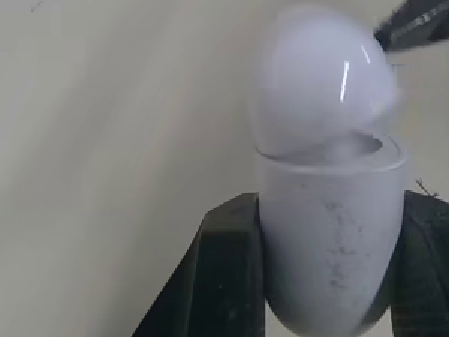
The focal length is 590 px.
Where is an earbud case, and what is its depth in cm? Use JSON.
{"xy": [325, 252], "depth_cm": 7.4}
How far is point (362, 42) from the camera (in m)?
0.077
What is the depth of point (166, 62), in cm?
31.4
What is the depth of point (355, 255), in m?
0.075
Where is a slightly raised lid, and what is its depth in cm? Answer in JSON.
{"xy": [315, 77], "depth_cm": 7.3}
